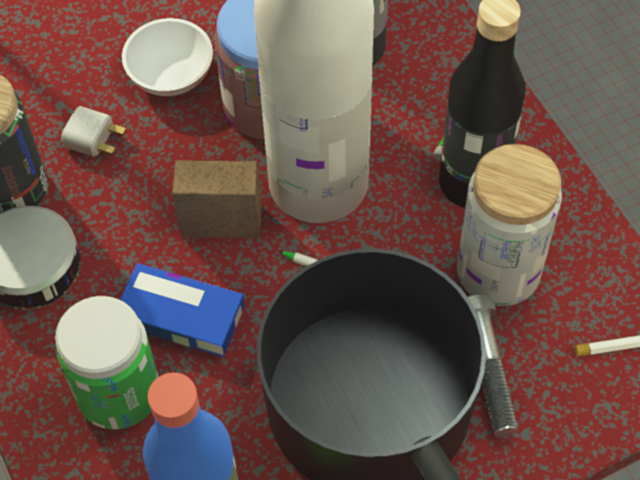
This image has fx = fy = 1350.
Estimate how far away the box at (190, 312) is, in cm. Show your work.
Actual size ≈ 9.8 cm
Endpoints: (123, 292), (235, 326)
Size in the image = √((235 − 123)² + (326 − 292)²) = 117 px
Distance from the camera = focal length × actual size ÷ size in the image = 1350 × 9.8 ÷ 117 = 113.1 cm
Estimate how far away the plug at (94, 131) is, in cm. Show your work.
Actual size ≈ 3.8 cm
Endpoints: (87, 153), (100, 113)
Size in the image = √((100 − 87)² + (153 − 113)²) = 42 px
Distance from the camera = focal length × actual size ÷ size in the image = 1350 × 3.8 ÷ 42 = 122.1 cm
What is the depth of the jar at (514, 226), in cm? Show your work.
Actual size ≈ 6.8 cm
Endpoints: (465, 213), (551, 236)
Size in the image = √((551 − 465)² + (236 − 213)²) = 89 px
Distance from the camera = focal length × actual size ÷ size in the image = 1350 × 6.8 ÷ 89 = 103.1 cm
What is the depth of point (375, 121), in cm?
121.7
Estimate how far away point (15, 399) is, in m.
1.09
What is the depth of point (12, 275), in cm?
110.3
